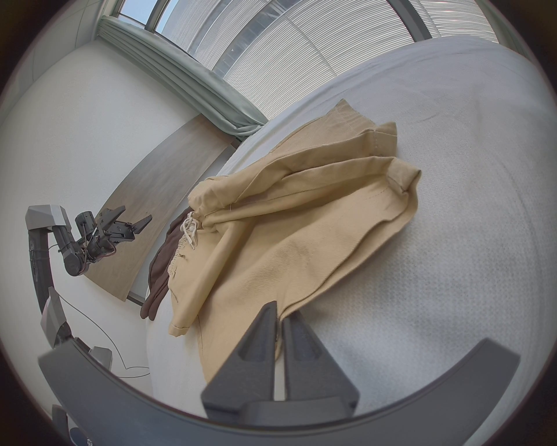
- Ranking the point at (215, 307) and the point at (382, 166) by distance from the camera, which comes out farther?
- the point at (215, 307)
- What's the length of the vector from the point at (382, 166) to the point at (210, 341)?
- roughly 20.4cm
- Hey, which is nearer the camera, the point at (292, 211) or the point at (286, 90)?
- the point at (292, 211)
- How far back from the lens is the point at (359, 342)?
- roughly 5.4cm
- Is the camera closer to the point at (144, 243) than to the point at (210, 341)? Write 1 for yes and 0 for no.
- 0
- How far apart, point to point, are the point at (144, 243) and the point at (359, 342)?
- roughly 101.9cm
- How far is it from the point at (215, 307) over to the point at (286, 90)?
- roughly 133.0cm
